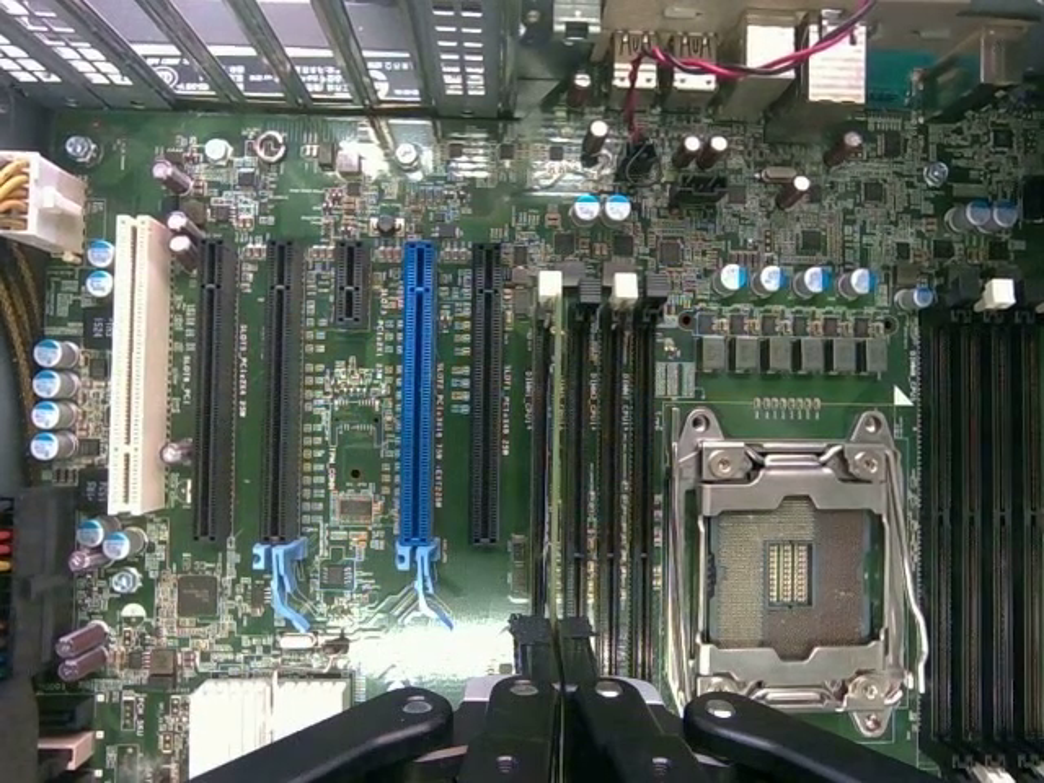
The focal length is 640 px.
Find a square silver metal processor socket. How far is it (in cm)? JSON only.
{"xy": [791, 561], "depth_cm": 19.9}
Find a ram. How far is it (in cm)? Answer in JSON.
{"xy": [557, 457], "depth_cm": 19.3}
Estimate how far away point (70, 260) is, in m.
0.193
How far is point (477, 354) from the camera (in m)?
0.198
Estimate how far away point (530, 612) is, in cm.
19.8
